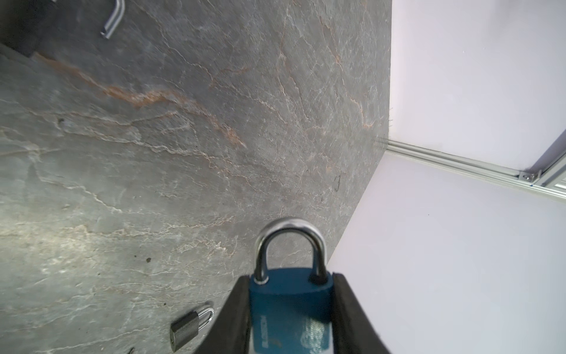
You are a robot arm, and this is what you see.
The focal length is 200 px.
Q1. Would you say the small grey padlock at <190, 327> is wider than 5 cm? True or false?
A1. false

Q2. Checking: how far is the blue padlock at <289, 306> from my camera right now (cm)? Just the number.
A2. 8.4

